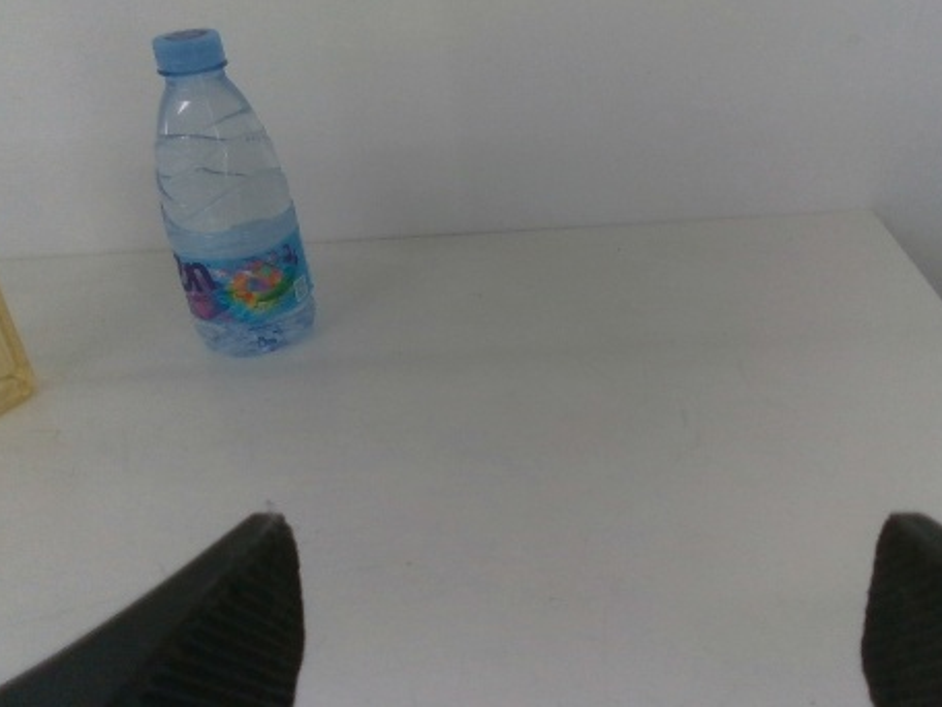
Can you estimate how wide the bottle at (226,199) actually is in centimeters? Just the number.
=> 6.4
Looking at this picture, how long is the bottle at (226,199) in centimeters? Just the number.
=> 16.8
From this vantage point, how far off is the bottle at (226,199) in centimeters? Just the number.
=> 47.6
